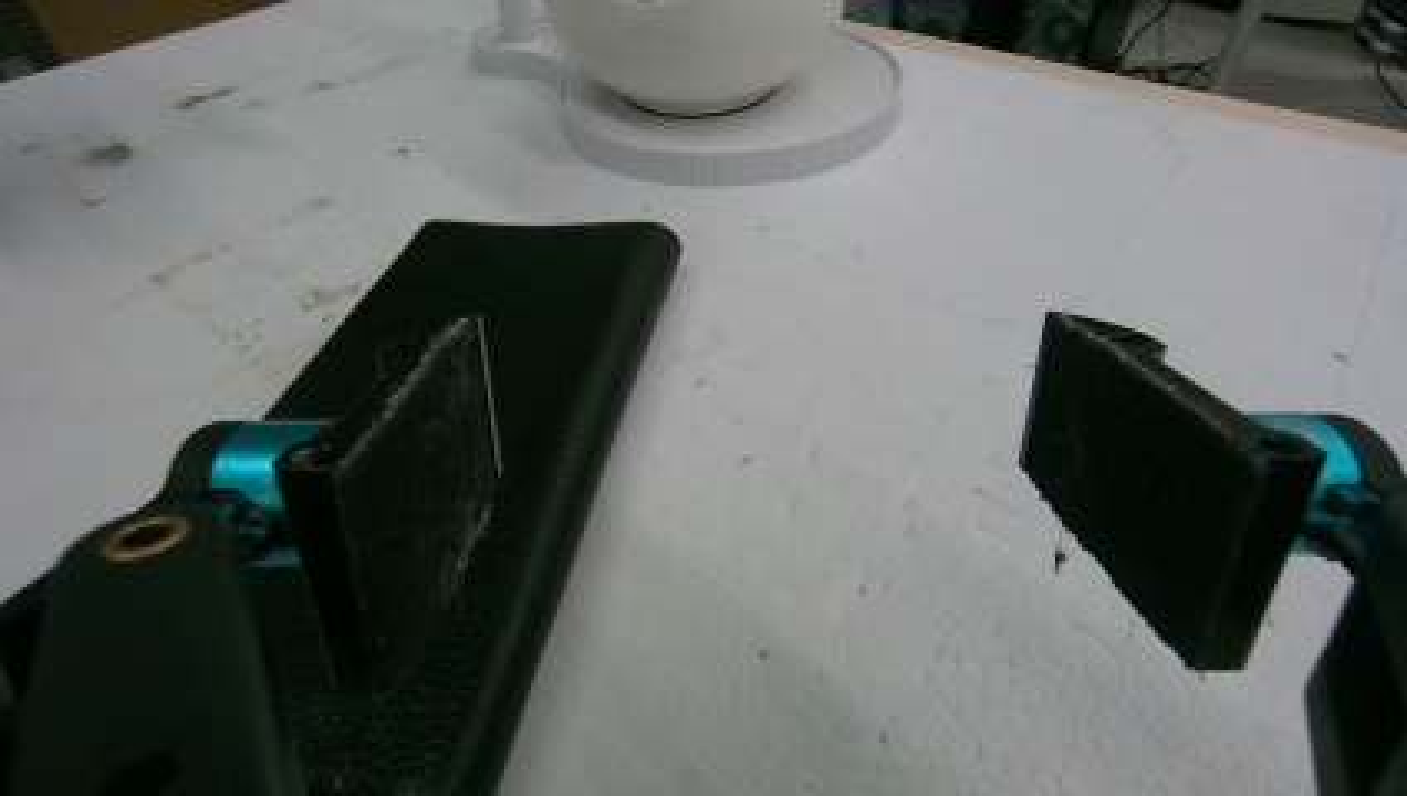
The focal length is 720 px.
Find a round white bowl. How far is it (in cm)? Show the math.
Pixel: (695, 58)
Edges: (569, 58), (811, 58)
Apparent size = 811 - 569 = 242 px
Actual size ≈ 10.4 cm
Distance = focal length * actual size / apparent size = 720 * 10.4 / 242 = 30.9 cm
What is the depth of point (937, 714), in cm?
14.5
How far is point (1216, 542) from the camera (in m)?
0.073
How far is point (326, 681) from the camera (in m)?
0.136
